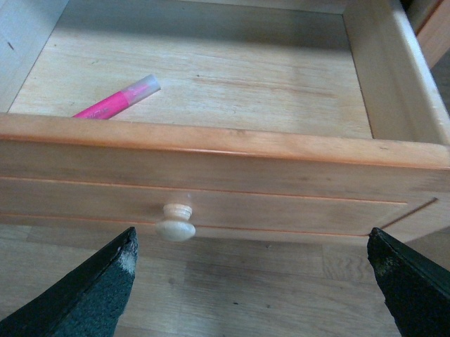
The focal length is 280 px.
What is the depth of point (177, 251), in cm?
48.9
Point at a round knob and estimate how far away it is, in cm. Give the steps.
Pixel: (174, 228)
Edge pixels: (175, 203), (175, 241)
Apparent size = 241 - 203 = 38 px
Physical size ≈ 2.2 cm
Distance from the camera = focal length · physical size / apparent size = 280 · 2.2 / 38 = 16.2 cm
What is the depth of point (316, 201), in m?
0.154
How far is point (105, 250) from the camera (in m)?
0.083
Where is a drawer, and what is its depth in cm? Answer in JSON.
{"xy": [297, 116], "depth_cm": 26.1}
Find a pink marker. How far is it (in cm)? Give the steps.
Pixel: (116, 103)
Edge pixels: (113, 95), (121, 110)
Apparent size = √((121 - 113)² + (110 - 95)²) = 17 px
Physical size ≈ 1.5 cm
Distance from the camera = focal length · physical size / apparent size = 280 · 1.5 / 17 = 24.7 cm
